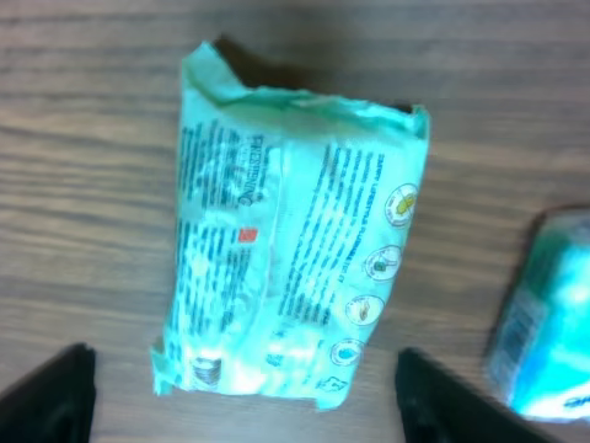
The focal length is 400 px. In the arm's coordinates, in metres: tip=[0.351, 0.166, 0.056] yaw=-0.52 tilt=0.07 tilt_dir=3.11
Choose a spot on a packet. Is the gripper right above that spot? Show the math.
Packet: pixel (302, 160)
Going straight down, the gripper lands at: (261, 301)
Offset right in the image: about 0.010 m
Offset up in the image: about 0.043 m
Image right, in the arm's axes = (cos(yaw), sin(yaw)) = (cos(-0.52), sin(-0.52)) = (0.868, -0.497)
Image up, in the arm's axes = (-sin(yaw), cos(yaw)) = (0.497, 0.868)
Move = offset right * image right + offset up * image up = 0.010 * (0.868, -0.497) + 0.043 * (0.497, 0.868) = (0.030, 0.032) m
Goal = tip + move = (0.351, 0.166) + (0.030, 0.032) = (0.381, 0.198) m
Distance to move = sqrt(0.030^2 + 0.032^2) = 0.044 m
Lined up (within 0.02 m)? 0.044 >= 0.02, so no
